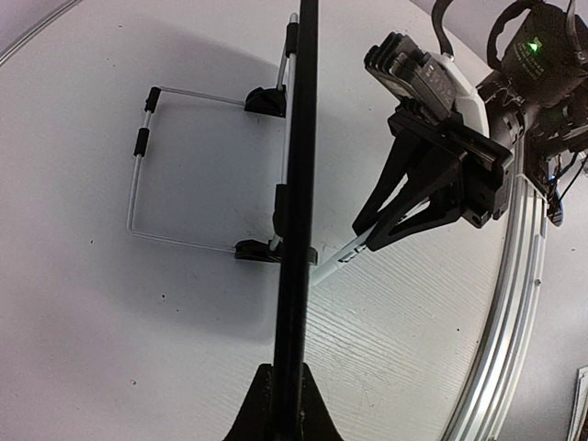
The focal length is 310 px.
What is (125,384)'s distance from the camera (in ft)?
0.704

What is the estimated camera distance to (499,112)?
18.5 cm

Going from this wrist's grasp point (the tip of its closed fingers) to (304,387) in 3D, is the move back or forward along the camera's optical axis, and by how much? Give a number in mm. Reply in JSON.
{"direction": "back", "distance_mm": 20}

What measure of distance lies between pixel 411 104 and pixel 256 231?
176mm

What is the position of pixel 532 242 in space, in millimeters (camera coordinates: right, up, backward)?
(390, -43, -388)

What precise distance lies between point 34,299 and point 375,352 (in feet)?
1.075

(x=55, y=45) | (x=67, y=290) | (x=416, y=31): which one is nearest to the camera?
(x=67, y=290)

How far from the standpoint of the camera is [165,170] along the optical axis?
0.910 feet

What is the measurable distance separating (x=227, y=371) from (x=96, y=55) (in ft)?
1.211

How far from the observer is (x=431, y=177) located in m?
0.183

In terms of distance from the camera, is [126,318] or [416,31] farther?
[416,31]

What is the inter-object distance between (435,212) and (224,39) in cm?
31.1

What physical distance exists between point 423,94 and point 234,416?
0.915 ft

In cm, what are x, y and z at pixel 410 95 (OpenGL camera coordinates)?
(6.7, 6.4, -15.1)

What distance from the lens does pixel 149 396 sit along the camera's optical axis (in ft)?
0.714

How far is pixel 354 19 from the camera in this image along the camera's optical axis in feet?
1.386

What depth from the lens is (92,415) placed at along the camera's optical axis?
0.197m

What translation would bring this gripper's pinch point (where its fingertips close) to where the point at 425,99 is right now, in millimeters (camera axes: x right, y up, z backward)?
(72, 111, -50)

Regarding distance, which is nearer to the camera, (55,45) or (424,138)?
(424,138)

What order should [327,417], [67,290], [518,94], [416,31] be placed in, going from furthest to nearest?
1. [416,31]
2. [67,290]
3. [518,94]
4. [327,417]

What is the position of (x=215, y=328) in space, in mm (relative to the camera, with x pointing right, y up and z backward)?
(-60, -97, -251)

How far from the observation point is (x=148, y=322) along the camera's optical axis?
0.237 metres

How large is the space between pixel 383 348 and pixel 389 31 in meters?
0.469

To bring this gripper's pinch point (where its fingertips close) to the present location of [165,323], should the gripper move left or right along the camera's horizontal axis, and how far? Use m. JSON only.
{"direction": "left", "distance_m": 0.102}

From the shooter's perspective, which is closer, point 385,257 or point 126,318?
point 126,318

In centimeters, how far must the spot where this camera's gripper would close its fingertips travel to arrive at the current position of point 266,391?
2.2

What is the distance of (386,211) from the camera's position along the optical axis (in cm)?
19.9
